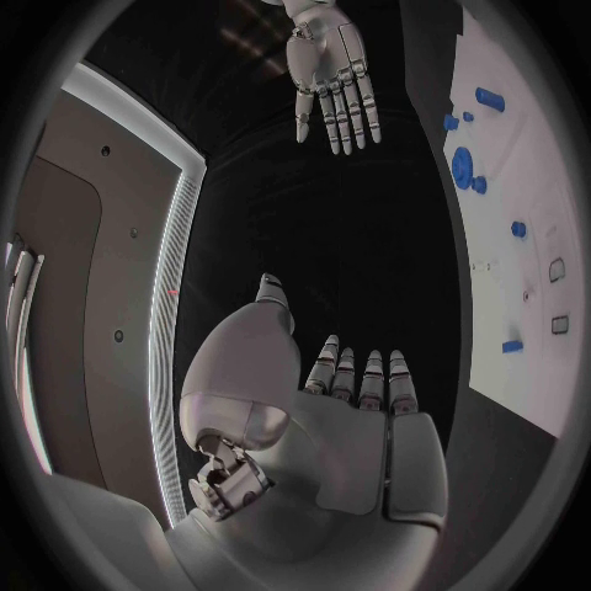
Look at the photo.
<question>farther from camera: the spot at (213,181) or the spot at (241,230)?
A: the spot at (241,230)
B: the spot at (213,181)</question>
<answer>B</answer>
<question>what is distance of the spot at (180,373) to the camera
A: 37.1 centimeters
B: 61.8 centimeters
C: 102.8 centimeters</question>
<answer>C</answer>
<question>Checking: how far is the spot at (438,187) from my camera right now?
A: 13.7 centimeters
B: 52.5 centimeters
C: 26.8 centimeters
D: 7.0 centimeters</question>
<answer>B</answer>
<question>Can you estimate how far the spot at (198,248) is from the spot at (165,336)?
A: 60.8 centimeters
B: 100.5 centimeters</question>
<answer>A</answer>
